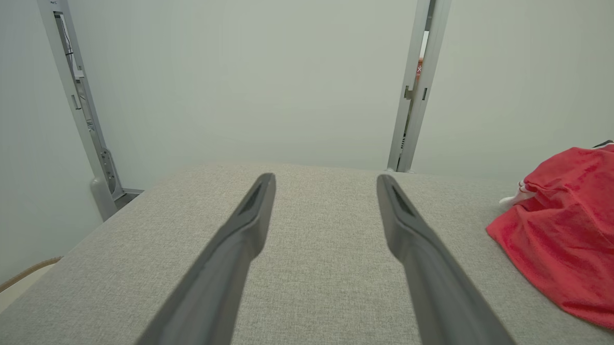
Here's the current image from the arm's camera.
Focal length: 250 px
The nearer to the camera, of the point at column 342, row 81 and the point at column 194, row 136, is the point at column 342, row 81.
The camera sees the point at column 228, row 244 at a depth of 7.3cm.
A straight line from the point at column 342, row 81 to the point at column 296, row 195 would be 44.2cm long.
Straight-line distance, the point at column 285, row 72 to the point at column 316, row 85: 9.4cm.
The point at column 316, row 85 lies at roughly 71.9cm from the camera.
